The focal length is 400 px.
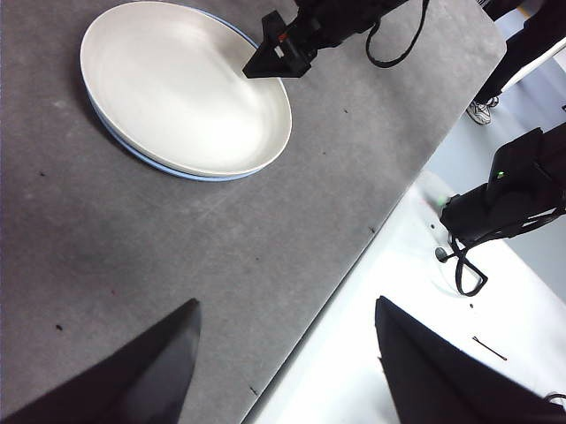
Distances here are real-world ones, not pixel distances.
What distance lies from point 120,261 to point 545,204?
15.57 inches

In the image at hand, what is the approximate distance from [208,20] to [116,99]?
0.147 m

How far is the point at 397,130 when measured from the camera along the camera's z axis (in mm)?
557

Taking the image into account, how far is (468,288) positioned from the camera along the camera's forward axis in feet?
1.651

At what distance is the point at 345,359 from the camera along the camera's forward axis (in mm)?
392

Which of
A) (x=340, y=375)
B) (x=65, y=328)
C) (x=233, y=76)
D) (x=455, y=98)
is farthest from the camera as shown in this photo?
(x=455, y=98)

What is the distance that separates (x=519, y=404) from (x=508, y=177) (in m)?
0.401

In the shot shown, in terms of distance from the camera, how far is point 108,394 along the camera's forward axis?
0.073 metres

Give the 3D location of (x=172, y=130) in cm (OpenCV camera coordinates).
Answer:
(-11.3, -8.0, 38.8)

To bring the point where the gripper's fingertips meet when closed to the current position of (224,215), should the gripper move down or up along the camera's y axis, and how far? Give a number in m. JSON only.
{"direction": "up", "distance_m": 0.026}

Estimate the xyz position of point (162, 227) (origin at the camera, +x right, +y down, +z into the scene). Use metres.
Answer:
(-0.112, 0.013, 0.354)

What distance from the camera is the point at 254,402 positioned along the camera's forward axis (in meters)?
0.338

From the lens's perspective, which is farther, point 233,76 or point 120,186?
point 233,76

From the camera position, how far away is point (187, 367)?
107 mm

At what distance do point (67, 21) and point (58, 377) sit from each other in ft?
1.043

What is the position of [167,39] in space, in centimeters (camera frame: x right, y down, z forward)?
(-12.8, -18.3, 42.5)

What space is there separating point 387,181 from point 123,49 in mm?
332

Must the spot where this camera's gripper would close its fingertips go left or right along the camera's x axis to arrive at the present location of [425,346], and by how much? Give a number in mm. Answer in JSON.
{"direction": "right", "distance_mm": 29}

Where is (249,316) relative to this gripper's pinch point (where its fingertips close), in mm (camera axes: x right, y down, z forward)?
(-37, 65, 240)

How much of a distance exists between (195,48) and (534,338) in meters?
0.554

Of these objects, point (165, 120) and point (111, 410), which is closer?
point (111, 410)

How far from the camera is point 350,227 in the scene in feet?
1.495

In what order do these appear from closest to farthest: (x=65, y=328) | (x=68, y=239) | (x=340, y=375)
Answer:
(x=65, y=328) → (x=68, y=239) → (x=340, y=375)

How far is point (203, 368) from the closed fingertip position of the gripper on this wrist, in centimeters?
23.9

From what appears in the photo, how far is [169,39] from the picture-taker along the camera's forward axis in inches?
16.75

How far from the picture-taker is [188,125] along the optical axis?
400 millimetres

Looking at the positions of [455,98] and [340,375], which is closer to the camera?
[340,375]
